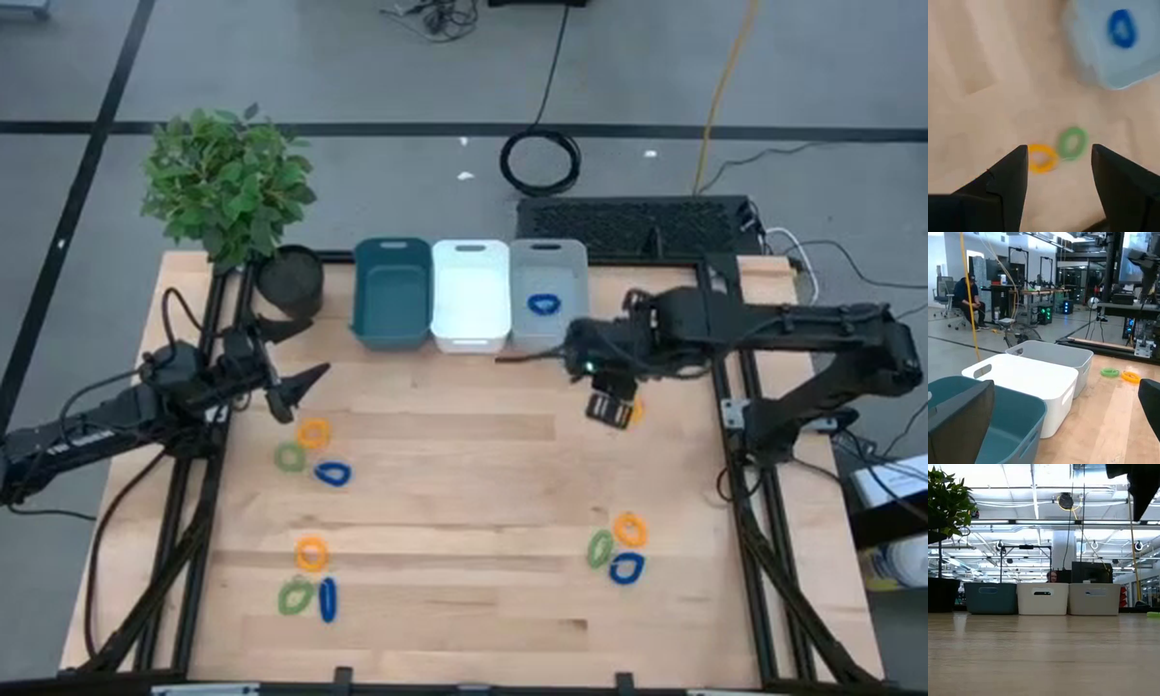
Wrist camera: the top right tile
What is the current distance between the fingertips and the orange keychain at <1042, 158> in cm? A rough figure will do.
About 22 cm.

